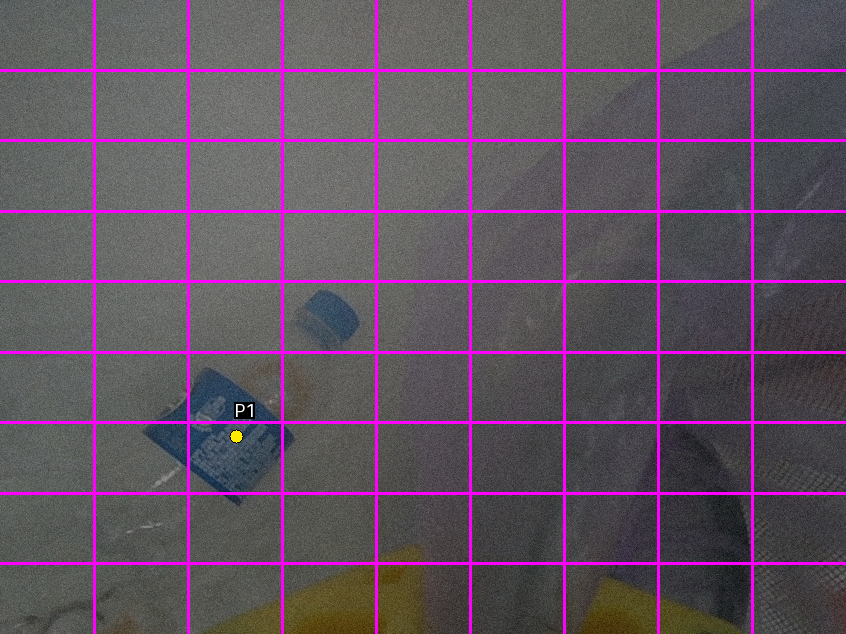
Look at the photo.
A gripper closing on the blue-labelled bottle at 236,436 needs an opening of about 5 cm.
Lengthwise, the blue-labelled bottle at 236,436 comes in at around 17 cm.
